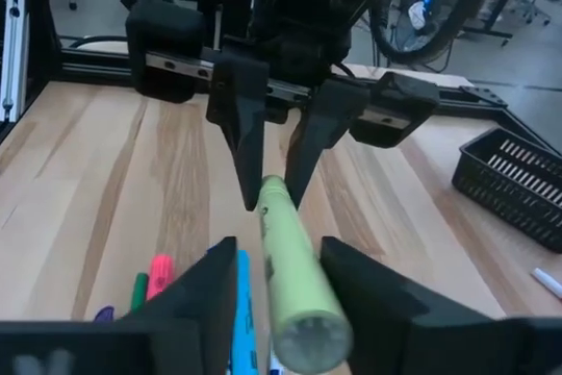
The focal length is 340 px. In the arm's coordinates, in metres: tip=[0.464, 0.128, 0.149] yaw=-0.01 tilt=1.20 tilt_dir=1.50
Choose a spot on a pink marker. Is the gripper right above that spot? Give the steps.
Pink marker: pixel (561, 288)
Spot straight below the gripper: (279, 246)
Error right in the image ≈ 0.313 m
Error up in the image ≈ 0.105 m (measured in the arm's xy plane; from this camera angle, the point appears below the landing spot)
Image right, in the arm's axes = (cos(yaw), sin(yaw)) = (cos(-0.01), sin(-0.01)) = (1.000, -0.010)
Image up, in the arm's axes = (-sin(yaw), cos(yaw)) = (0.010, 1.000)
Move = error right * image right + error up * image up = 0.313 * (1.000, -0.010) + 0.105 * (0.010, 1.000) = (0.314, 0.102) m
Goal = tip + move = (0.464, 0.128) + (0.314, 0.102) = (0.778, 0.230) m
Length of the move = sqrt(0.314^2 + 0.102^2) = 0.330 m
Lined up (within 0.02 m)? 0.330 >= 0.02, so no
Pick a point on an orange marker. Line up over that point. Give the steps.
Orange marker: pixel (160, 275)
Spot straight below the gripper: (279, 246)
Error right in the image ≈ -0.055 m
Error up in the image ≈ 0.079 m (measured in the arm's xy plane; from this camera angle, the point appears below the landing spot)
Image right, in the arm's axes = (cos(yaw), sin(yaw)) = (cos(-0.01), sin(-0.01)) = (1.000, -0.010)
Image up, in the arm's axes = (-sin(yaw), cos(yaw)) = (0.010, 1.000)
Move = error right * image right + error up * image up = -0.055 * (1.000, -0.010) + 0.079 * (0.010, 1.000) = (-0.054, 0.080) m
Goal = tip + move = (0.464, 0.128) + (-0.054, 0.080) = (0.410, 0.208) m
Length of the move = sqrt((-0.054)^2 + 0.080^2) = 0.097 m
Already lined up (within 0.02 m)? 0.097 >= 0.02, so no
